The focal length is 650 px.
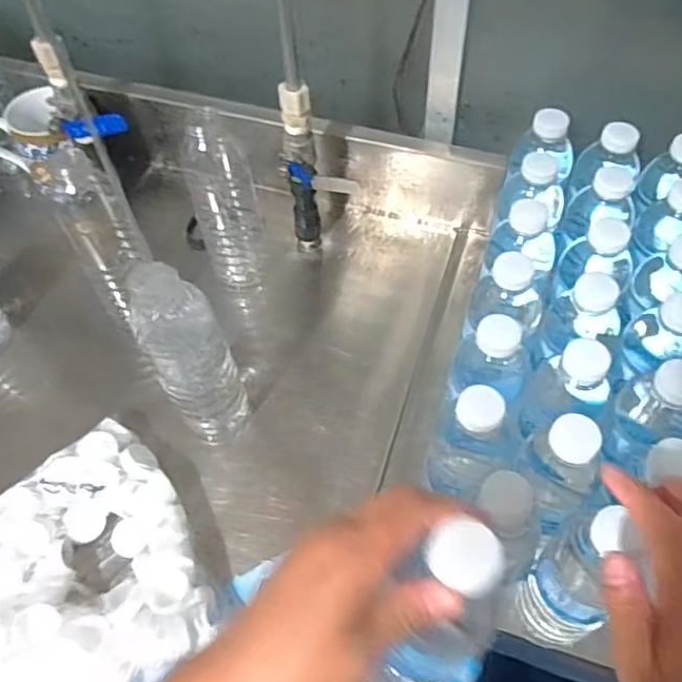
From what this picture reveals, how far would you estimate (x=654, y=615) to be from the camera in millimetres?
310

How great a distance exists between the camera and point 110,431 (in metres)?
0.584

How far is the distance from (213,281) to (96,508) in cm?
25.8

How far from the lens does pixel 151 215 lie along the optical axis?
0.804 metres

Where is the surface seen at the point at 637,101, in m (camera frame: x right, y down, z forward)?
(0.321, -0.259, 0.682)

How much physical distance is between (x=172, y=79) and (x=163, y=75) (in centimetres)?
1.1

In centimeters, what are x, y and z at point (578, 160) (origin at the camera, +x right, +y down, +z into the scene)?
(23.1, -17.5, 61.7)

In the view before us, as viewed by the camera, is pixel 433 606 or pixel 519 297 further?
pixel 519 297

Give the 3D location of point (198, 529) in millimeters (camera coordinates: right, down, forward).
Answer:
(-121, 161, 566)

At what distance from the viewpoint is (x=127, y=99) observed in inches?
29.08

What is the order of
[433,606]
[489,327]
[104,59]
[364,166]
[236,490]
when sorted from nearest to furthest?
[433,606]
[489,327]
[236,490]
[364,166]
[104,59]

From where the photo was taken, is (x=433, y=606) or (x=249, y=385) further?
(x=249, y=385)

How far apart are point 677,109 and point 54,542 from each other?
2.391ft

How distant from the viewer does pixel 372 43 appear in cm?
66.9

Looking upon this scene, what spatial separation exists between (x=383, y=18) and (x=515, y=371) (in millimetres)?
393

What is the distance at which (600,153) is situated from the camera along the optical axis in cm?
60.1

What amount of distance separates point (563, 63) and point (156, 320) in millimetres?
513

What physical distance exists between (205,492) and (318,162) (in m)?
0.362

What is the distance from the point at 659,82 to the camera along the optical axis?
0.684 m

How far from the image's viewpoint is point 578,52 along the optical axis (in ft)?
2.218

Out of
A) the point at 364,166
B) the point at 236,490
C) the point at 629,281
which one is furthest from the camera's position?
the point at 364,166

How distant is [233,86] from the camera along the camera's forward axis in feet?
2.528

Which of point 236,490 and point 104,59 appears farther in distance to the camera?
point 104,59
